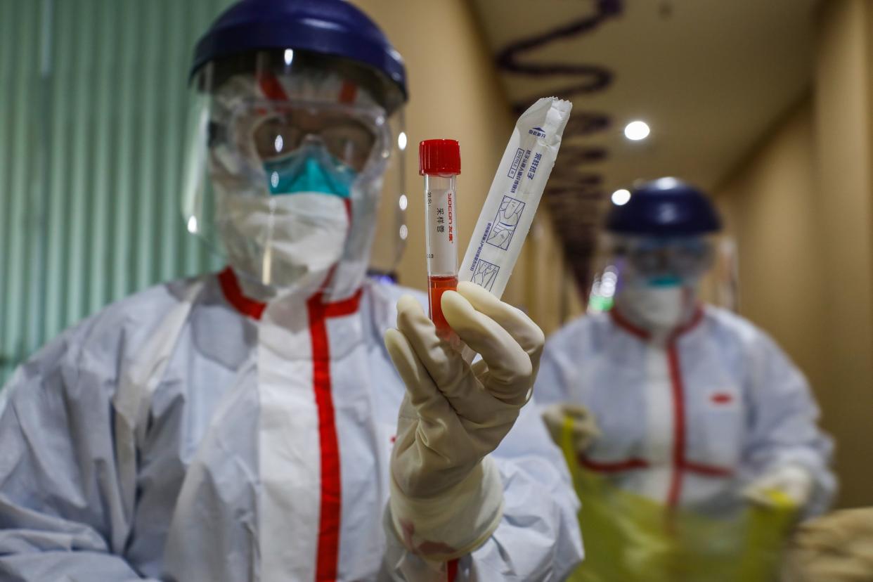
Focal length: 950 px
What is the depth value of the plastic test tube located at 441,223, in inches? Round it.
19 inches.
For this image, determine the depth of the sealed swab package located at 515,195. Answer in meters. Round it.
Approximately 0.49 meters.
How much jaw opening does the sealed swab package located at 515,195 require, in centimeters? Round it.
I'd estimate 3 centimeters.
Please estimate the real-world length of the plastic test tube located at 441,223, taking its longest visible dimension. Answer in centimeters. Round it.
10 centimeters, roughly.
